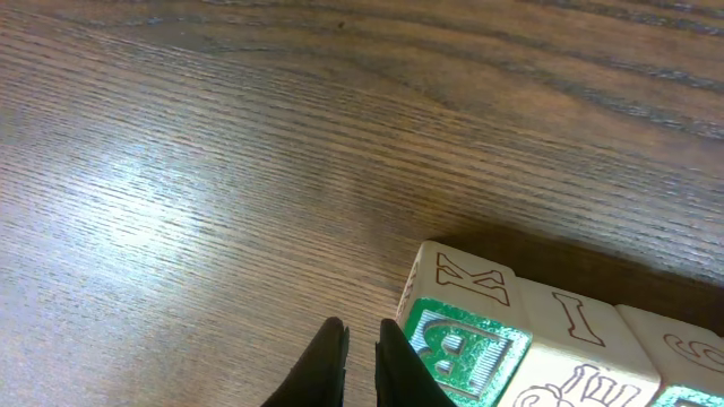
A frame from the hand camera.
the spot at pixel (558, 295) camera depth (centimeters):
10.6
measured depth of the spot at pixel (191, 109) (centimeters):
11.8
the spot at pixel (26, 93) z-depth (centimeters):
12.9
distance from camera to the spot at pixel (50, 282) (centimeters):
16.1
